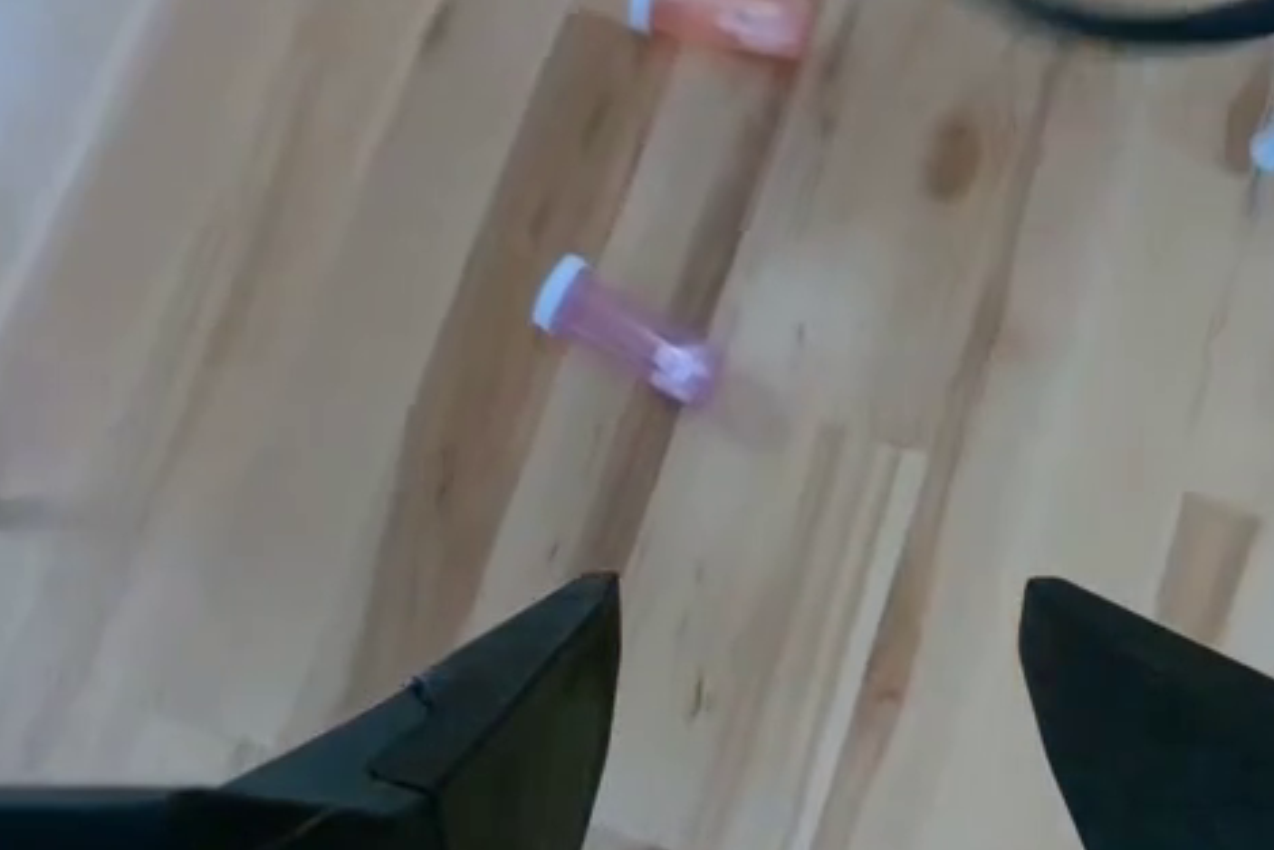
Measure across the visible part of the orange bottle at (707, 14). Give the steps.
True size: about 6.9 cm
Edge pixels: (628, 14), (813, 14)
Size in pixels = 813 - 628 = 185 px
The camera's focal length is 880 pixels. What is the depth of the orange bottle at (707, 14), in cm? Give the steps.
Distance = focal length * true size / size in pixels = 880 * 6.9 / 185 = 32.8 cm
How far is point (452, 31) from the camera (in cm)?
31.8
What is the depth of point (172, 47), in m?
0.308
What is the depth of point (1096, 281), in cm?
33.0
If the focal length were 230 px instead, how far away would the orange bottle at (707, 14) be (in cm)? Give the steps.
Distance = focal length * true size / size in pixels = 230 * 6.9 / 185 = 8.6 cm
